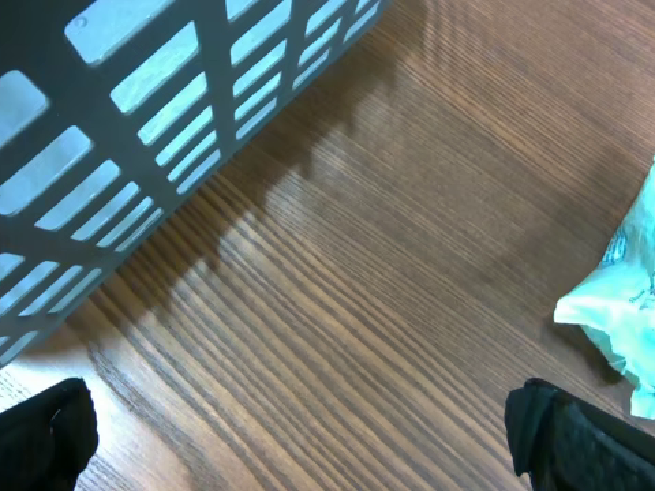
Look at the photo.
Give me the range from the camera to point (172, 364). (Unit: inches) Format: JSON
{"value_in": 9.0}
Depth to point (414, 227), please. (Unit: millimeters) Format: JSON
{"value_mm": 253}
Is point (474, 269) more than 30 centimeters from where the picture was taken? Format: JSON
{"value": false}
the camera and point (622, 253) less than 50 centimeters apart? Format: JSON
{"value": true}
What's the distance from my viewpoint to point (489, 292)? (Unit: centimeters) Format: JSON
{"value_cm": 24.8}
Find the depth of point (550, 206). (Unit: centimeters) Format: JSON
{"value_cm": 26.1}
